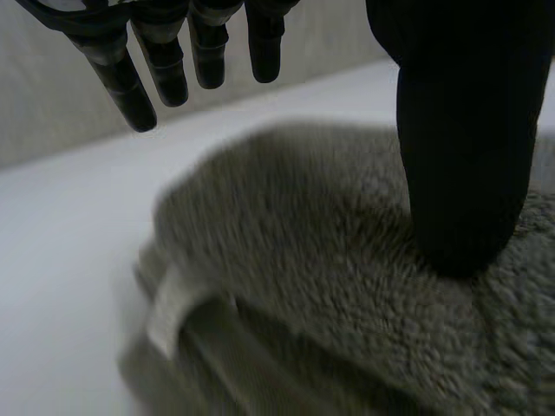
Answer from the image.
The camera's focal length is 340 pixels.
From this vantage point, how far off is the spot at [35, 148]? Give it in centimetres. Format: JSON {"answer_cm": 53.9}
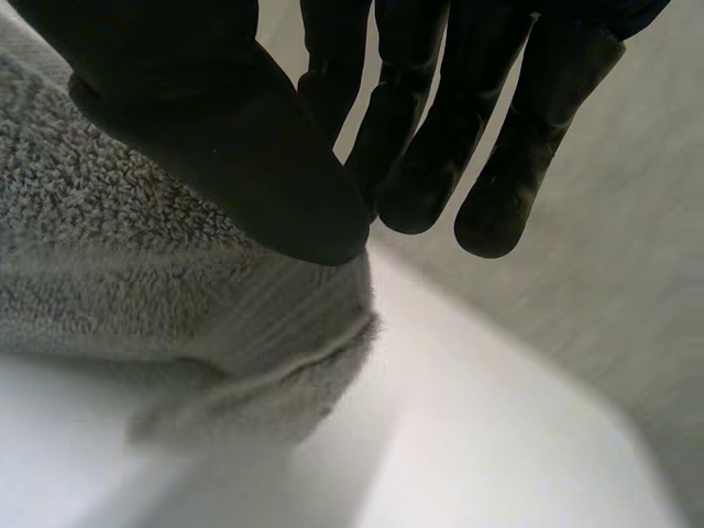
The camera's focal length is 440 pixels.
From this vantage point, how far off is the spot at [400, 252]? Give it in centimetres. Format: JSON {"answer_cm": 66.1}
